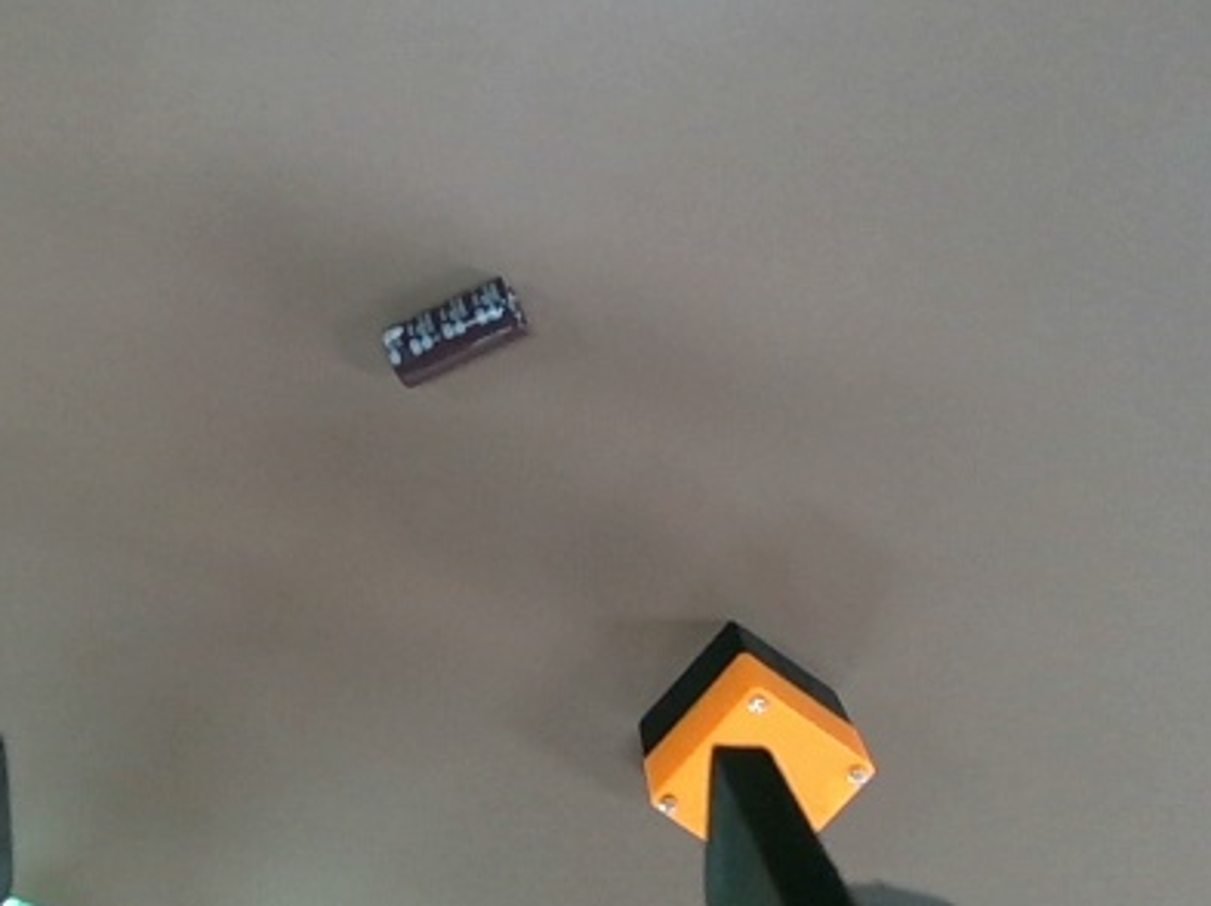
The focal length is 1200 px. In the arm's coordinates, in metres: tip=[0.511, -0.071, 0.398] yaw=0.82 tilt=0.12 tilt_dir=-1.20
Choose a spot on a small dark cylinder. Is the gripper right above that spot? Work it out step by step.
Small dark cylinder: pixel (457, 331)
Spot straight below the gripper: (463, 273)
Error right in the image ≈ -0.001 m
Error up in the image ≈ -0.022 m
Image right, in the arm's axes = (cos(yaw), sin(yaw)) = (cos(0.82), sin(0.82)) = (0.682, 0.731)
Image up, in the arm's axes = (-sin(yaw), cos(yaw)) = (-0.731, 0.682)
Move = error right * image right + error up * image up = -0.001 * (0.682, 0.731) + (-0.022) * (-0.731, 0.682) = (0.015, -0.016) m
Target = tip + move = (0.511, -0.071) + (0.015, -0.016) = (0.526, -0.087) m
Length of the move = sqrt(0.015^2 + (-0.016)^2) = 0.022 m
Lined up (within 0.02 m)? 0.022 >= 0.02, so no
